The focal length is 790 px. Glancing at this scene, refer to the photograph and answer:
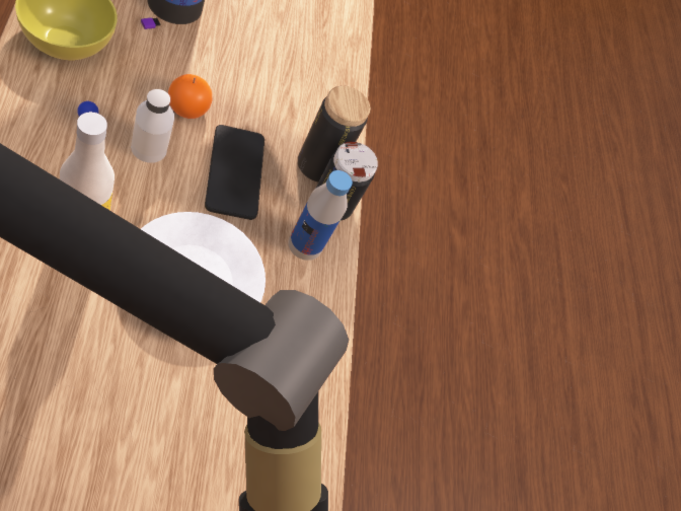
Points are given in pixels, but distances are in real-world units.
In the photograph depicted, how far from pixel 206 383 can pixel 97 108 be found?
419 millimetres

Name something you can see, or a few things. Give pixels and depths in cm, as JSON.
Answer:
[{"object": "phone", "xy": [235, 172], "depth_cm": 113.3}, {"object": "bowl", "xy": [67, 25], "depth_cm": 117.6}, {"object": "bottle", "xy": [320, 217], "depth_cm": 101.9}]

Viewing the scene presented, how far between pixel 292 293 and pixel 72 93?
2.033 feet

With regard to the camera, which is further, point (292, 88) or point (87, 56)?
point (292, 88)

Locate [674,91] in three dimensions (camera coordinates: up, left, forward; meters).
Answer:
(0.556, -1.135, 2.705)

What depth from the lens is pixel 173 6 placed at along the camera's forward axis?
1223 mm

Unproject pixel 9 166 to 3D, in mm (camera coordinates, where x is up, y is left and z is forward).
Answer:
(67, 251, 598)

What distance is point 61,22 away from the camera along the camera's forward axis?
46.22 inches

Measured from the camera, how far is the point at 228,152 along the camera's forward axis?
1.15 meters

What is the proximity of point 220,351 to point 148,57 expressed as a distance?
27.72 inches

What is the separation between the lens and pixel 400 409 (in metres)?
1.76

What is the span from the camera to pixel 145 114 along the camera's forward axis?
103.6 centimetres

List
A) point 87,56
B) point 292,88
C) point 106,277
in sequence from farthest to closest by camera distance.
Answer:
point 292,88 → point 87,56 → point 106,277

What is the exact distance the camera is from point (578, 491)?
5.917 ft

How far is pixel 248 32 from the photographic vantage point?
1294mm

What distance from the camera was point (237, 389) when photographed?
657mm

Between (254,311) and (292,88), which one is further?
(292,88)

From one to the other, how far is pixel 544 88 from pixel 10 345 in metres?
1.98
